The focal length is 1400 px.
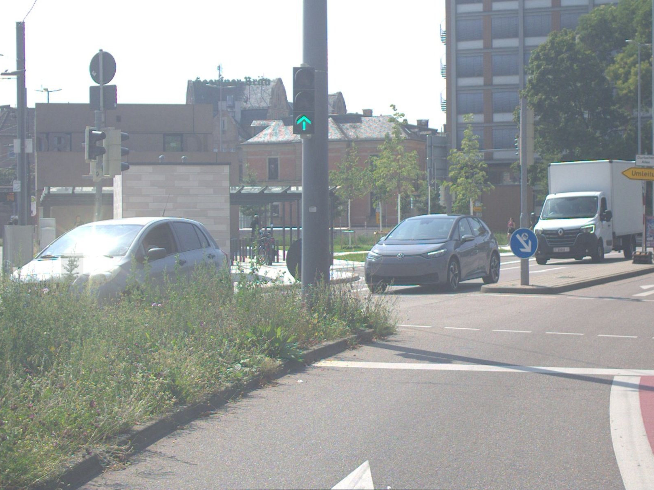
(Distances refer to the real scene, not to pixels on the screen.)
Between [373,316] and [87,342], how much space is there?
7674 millimetres

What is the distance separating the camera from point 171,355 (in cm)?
1045

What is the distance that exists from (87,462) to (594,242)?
3612 cm

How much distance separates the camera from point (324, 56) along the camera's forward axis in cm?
1697

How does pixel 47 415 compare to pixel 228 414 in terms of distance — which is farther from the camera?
pixel 228 414

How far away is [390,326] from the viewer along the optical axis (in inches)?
662

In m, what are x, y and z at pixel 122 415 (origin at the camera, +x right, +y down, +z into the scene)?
(-1.26, 1.05, 8.66)

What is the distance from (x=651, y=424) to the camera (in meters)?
10.4

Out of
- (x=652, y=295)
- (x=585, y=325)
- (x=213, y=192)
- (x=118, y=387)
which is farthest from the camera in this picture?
(x=213, y=192)

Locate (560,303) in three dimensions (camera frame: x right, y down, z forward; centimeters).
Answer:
(391, 97, 2350)

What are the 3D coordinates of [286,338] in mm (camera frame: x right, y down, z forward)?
(-389, 889, 13446)

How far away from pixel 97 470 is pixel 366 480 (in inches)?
60.6

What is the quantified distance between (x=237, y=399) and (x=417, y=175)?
44.1 meters

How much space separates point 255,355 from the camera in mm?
12329

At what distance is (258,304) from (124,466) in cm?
586

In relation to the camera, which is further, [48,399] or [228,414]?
[228,414]

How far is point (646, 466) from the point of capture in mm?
8656

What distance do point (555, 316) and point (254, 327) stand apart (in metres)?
8.50

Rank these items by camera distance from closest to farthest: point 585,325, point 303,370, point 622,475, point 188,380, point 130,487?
1. point 130,487
2. point 622,475
3. point 188,380
4. point 303,370
5. point 585,325

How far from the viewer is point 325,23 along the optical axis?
17.0 meters

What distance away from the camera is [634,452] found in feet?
30.2

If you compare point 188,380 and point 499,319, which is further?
point 499,319

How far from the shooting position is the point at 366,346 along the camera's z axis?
15652 mm
